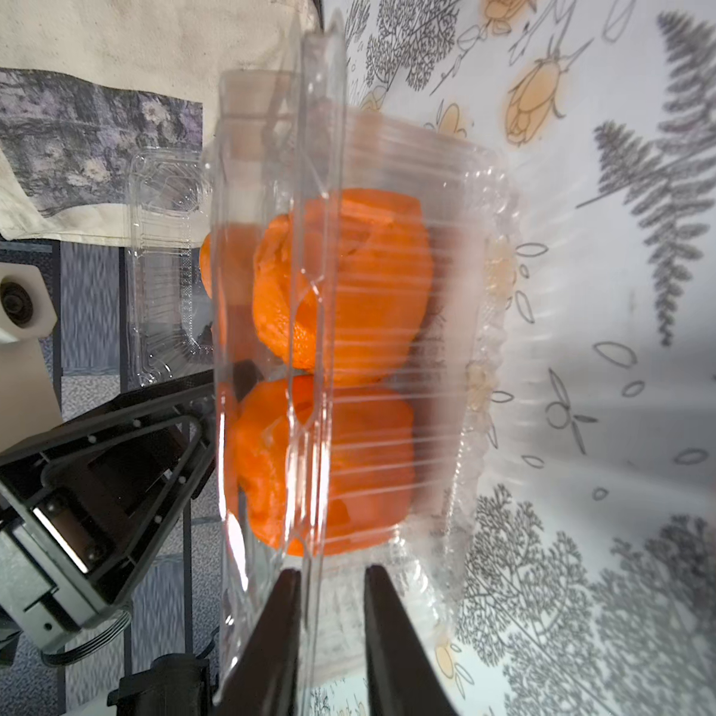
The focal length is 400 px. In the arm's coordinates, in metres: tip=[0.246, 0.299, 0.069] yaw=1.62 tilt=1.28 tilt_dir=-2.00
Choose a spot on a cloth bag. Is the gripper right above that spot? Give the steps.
Cloth bag: pixel (48, 85)
Where the gripper would land: (530, 552)
Error right in the image ≈ -0.275 m
Error up in the image ≈ 0.247 m
Image right, in the arm's axes = (cos(yaw), sin(yaw)) = (cos(1.62), sin(1.62)) = (-0.049, 0.999)
Image up, in the arm's axes = (-sin(yaw), cos(yaw)) = (-0.999, -0.049)
Move = error right × image right + error up × image up = -0.275 × (-0.049, 0.999) + 0.247 × (-0.999, -0.049) = (-0.233, -0.287) m
New position = tip + move = (0.246, 0.299) + (-0.233, -0.287) = (0.013, 0.012) m
Distance to move = √((-0.233)² + (-0.287)²) = 0.370 m
Lined up (within 0.02 m)? 0.370 ≥ 0.02, so no
